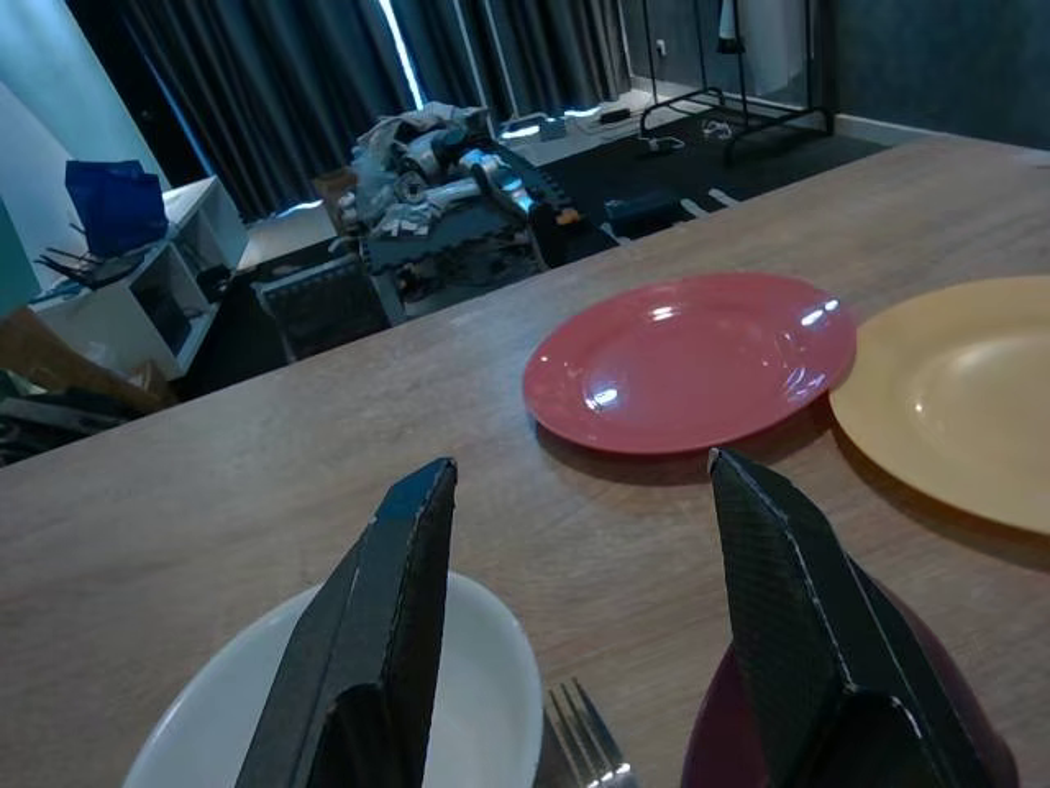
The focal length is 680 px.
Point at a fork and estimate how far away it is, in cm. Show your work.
Pixel: (581, 731)
Edges: (565, 755), (608, 730)
Span in the image = √((608 − 565)² + (755 − 730)²) = 50 px
Physical span ≈ 1.8 cm
Distance = focal length × physical span ÷ span in the image = 680 × 1.8 ÷ 50 = 24.5 cm
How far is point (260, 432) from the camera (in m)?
0.534
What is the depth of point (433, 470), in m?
0.106
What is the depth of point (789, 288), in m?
0.454
